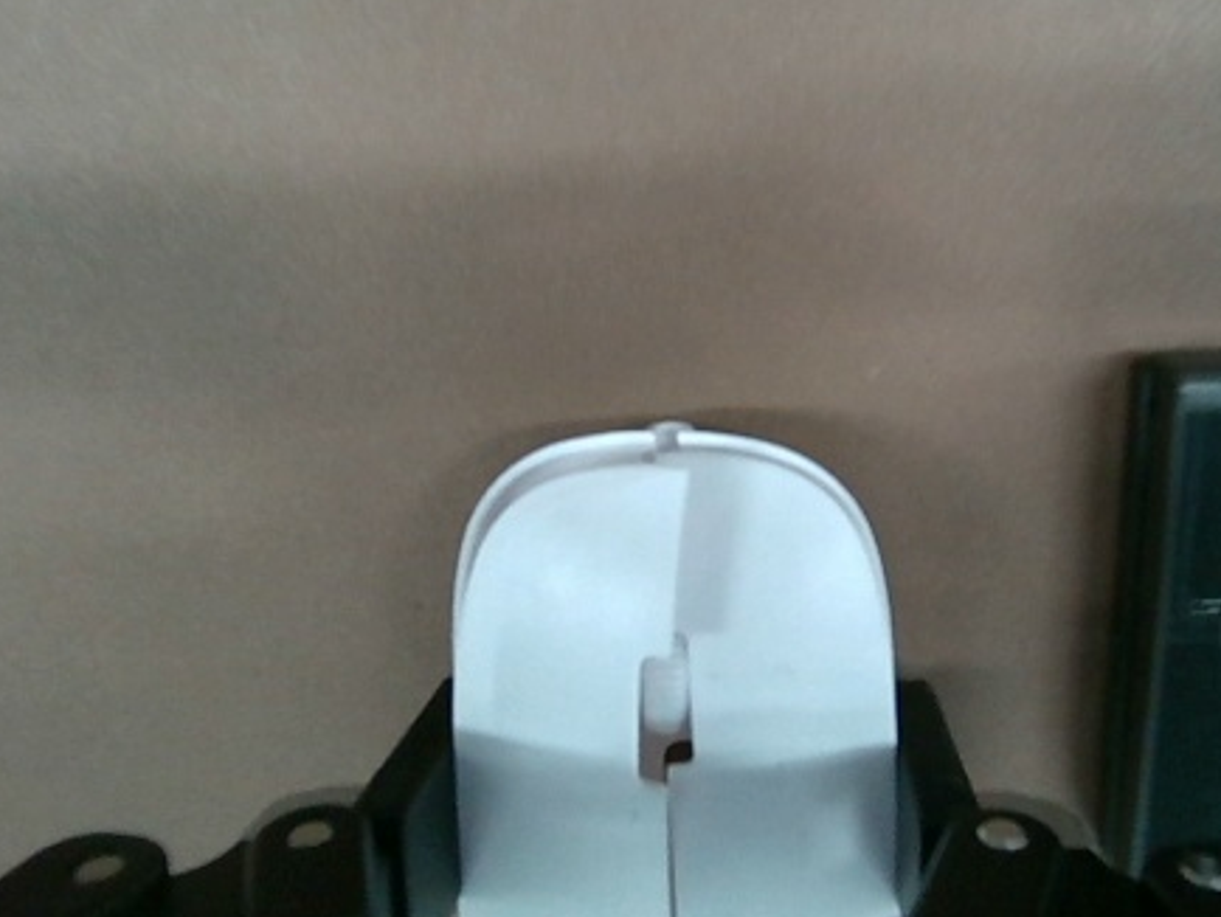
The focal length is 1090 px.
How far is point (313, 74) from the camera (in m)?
0.137
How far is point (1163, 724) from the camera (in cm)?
14.5
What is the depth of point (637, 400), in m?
0.147
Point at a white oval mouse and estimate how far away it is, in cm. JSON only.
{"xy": [673, 648], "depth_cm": 13.6}
